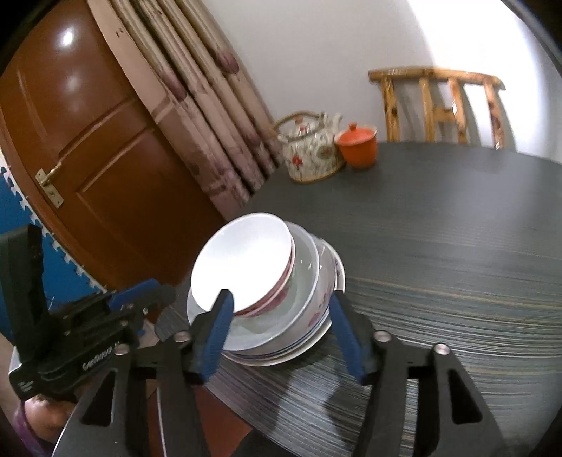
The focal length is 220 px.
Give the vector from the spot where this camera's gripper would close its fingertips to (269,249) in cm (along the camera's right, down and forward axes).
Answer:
(-1.2, -2.6, 8.1)

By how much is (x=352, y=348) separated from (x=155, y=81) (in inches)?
34.74

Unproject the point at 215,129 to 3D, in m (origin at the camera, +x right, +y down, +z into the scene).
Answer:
(-0.248, -0.416, 0.719)

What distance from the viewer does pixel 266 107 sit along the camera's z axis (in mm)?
816

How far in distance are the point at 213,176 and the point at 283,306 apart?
75.2cm

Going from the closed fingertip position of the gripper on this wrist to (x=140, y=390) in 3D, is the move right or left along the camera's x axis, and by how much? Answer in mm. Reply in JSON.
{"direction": "left", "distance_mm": 55}

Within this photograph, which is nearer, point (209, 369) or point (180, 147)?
point (209, 369)

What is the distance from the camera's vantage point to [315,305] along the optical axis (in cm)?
17.7

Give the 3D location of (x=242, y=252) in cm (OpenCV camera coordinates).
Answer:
(-4.2, 1.5, 23.2)

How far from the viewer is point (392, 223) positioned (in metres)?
0.282

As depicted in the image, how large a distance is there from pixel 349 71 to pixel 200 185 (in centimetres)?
74.5

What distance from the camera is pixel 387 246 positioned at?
0.852 feet

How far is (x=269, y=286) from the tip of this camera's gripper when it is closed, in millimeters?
38

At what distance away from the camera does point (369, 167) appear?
0.398m

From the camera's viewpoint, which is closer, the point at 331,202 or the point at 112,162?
the point at 331,202

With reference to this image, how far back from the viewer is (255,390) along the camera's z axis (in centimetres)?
19.7

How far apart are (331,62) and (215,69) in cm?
44.5

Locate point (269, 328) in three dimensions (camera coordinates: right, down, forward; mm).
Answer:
(-10, 76, 174)

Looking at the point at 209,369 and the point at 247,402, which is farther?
the point at 247,402

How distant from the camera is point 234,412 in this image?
18.3cm

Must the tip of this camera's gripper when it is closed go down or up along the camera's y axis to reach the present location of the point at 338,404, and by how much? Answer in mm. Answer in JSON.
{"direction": "down", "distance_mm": 120}

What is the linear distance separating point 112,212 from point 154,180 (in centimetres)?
22.1

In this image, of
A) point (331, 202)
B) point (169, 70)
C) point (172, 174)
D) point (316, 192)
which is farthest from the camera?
point (172, 174)

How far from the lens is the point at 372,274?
0.795ft

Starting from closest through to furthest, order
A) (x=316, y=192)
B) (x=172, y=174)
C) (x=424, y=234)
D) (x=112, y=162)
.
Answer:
(x=424, y=234), (x=316, y=192), (x=112, y=162), (x=172, y=174)

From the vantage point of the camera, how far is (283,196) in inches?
17.72

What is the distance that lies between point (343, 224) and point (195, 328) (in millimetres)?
280
